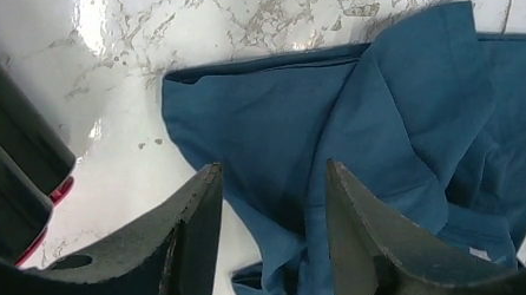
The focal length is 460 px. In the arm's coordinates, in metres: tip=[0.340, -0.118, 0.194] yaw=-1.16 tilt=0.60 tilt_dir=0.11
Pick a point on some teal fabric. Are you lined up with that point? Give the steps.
Teal fabric: pixel (449, 117)
Spot straight below the gripper: (222, 65)
Error right in the image ≈ 0.170 m
Error up in the image ≈ -0.046 m
Image right, in the arm's axes = (cos(yaw), sin(yaw)) = (cos(-1.16), sin(-1.16)) = (0.399, -0.917)
Image up, in the arm's axes = (-sin(yaw), cos(yaw)) = (0.917, 0.399)
Move = error right · image right + error up · image up = 0.170 · (0.399, -0.917) + (-0.046) · (0.917, 0.399) = (0.026, -0.174) m
Goal = tip + move = (0.340, -0.118) + (0.026, -0.174) = (0.366, -0.292) m
Distance to move = √(0.026² + (-0.174)²) = 0.176 m
Lined up (within 0.02 m)? 0.176 ≥ 0.02, so no
